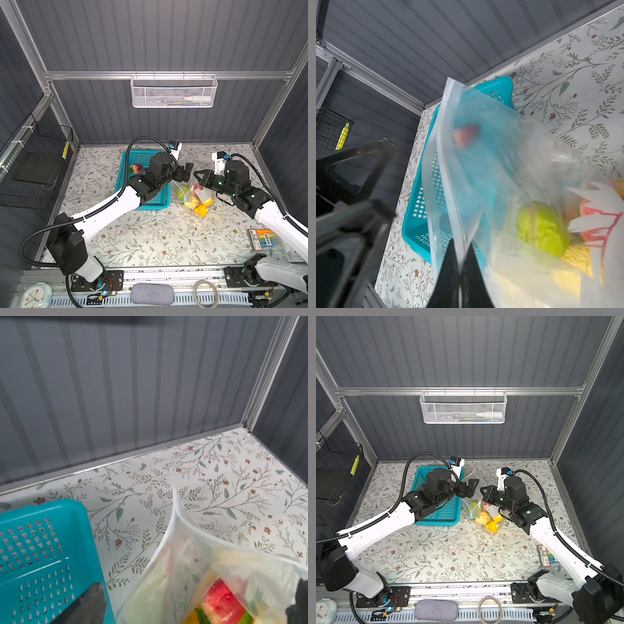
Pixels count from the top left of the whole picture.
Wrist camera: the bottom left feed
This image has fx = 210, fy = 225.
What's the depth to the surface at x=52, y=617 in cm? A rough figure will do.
34 cm
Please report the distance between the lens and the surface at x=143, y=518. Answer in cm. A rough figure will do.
45 cm
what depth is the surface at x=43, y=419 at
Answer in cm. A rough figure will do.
47 cm
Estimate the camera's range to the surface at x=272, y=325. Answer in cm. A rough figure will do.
52 cm
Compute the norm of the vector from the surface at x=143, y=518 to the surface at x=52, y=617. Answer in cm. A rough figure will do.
20 cm
